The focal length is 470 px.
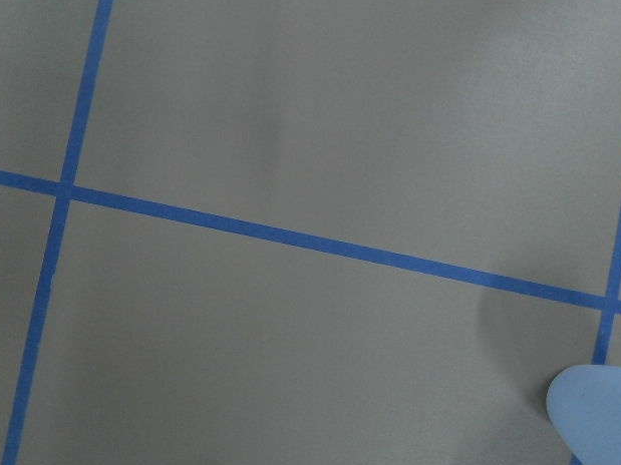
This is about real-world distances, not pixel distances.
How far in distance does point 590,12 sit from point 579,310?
0.219m

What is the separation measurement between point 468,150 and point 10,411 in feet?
1.233

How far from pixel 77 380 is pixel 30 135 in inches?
6.96

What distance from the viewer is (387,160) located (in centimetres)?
33.6

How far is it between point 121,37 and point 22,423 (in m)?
0.283

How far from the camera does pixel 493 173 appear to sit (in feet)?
1.107

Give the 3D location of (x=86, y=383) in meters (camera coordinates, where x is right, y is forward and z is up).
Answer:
(-0.158, 0.330, -0.107)

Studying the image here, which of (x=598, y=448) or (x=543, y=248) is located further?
(x=543, y=248)

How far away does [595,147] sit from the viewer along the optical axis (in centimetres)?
33.9

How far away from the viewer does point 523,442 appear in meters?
0.335

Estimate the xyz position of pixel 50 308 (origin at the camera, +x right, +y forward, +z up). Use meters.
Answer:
(-0.184, 0.330, -0.054)

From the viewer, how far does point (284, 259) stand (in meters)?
0.334

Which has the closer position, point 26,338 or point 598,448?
point 598,448

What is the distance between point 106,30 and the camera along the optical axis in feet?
1.096

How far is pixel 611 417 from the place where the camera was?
0.260m

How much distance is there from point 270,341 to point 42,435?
0.572 feet

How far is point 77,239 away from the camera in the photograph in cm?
33.1

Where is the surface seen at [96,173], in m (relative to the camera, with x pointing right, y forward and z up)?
(-0.151, 0.332, 0.042)

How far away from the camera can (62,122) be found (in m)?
0.333

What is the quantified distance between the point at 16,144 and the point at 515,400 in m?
0.401
